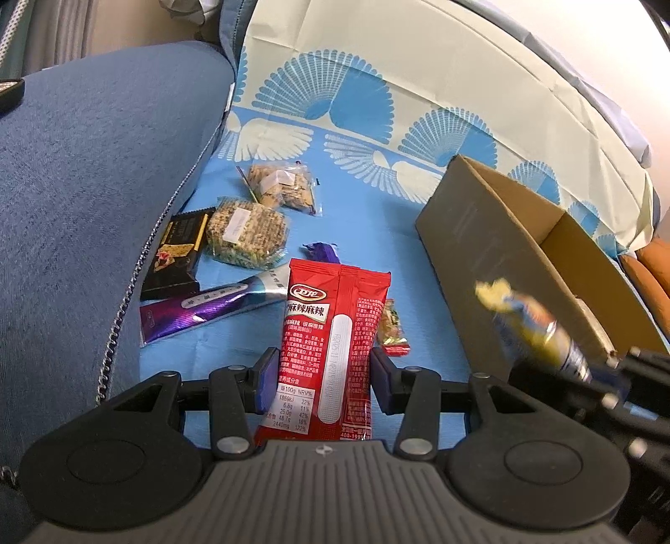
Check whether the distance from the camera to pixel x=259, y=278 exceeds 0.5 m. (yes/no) no
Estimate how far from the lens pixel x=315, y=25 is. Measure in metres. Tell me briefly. Pixel x=315, y=25 appears at a camera distance of 0.425 m.
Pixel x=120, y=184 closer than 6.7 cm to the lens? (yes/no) no
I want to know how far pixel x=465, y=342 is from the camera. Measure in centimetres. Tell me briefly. The distance between the lens and pixel x=465, y=342 is 29.7 cm.
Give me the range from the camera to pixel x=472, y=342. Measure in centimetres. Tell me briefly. Pixel x=472, y=342 sits 28.8 cm from the camera.
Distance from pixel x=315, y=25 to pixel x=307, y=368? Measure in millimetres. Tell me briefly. Between pixel x=307, y=368 and pixel x=315, y=25, the distance is 577 mm.
